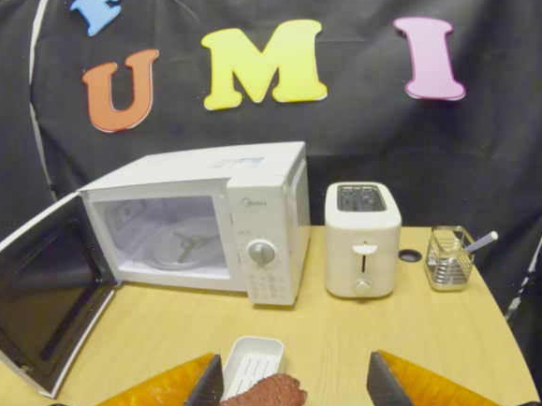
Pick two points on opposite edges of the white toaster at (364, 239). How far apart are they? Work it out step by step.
True size ≈ 11.8 cm
Edge pixels: (326, 239), (398, 239)
Apparent size = 398 - 326 = 72 px
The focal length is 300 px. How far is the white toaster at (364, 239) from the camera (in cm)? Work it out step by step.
Distance = focal length · true size / apparent size = 300 · 11.8 / 72 = 49.2 cm
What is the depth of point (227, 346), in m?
0.43
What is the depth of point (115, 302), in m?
0.54
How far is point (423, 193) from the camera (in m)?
0.81
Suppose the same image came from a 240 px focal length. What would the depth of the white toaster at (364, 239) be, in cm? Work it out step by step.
Distance = focal length · true size / apparent size = 240 · 11.8 / 72 = 39.3 cm
